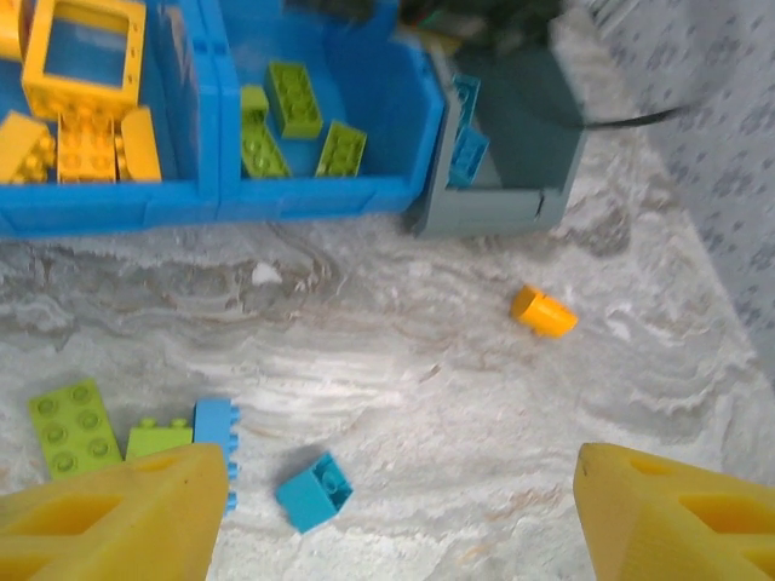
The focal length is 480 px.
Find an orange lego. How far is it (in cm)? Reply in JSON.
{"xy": [544, 310], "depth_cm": 41.3}
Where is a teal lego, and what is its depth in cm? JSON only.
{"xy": [313, 490], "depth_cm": 28.1}
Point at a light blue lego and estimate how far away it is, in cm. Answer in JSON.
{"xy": [216, 424], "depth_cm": 26.9}
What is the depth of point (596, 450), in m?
0.085
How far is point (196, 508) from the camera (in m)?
0.082
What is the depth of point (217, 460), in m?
0.090
